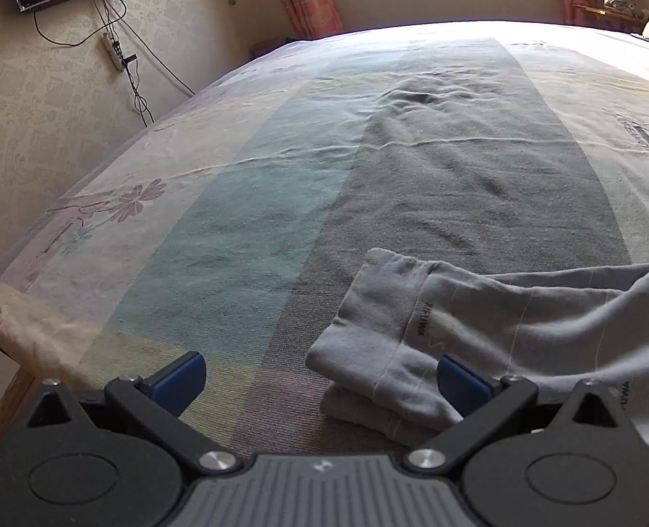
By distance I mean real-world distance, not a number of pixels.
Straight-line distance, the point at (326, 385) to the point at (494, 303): 0.103 m.
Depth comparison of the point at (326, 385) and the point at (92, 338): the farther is the point at (92, 338).
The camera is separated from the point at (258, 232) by 0.305 m.
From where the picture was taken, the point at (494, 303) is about 0.178 m away.
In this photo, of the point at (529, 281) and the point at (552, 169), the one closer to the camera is the point at (529, 281).
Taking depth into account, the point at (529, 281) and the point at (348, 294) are 0.110 m apart.
